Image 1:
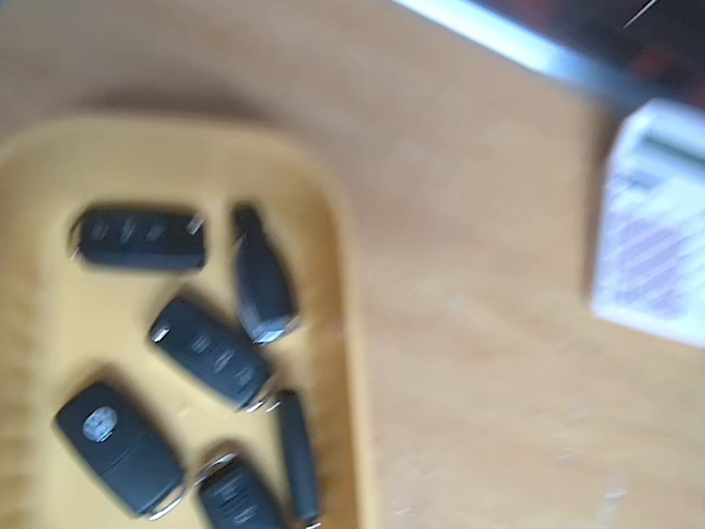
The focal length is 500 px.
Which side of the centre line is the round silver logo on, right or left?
Left
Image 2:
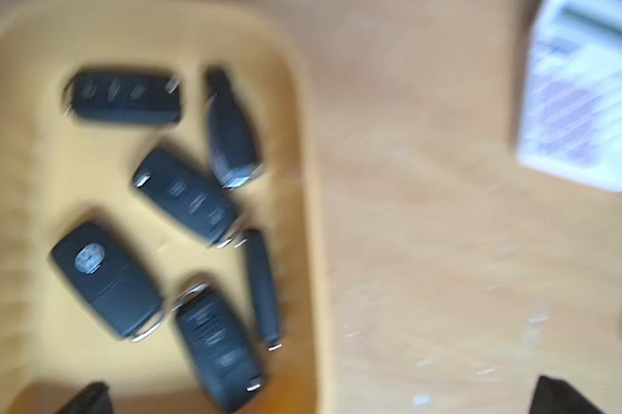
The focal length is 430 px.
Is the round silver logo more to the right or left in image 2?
Left
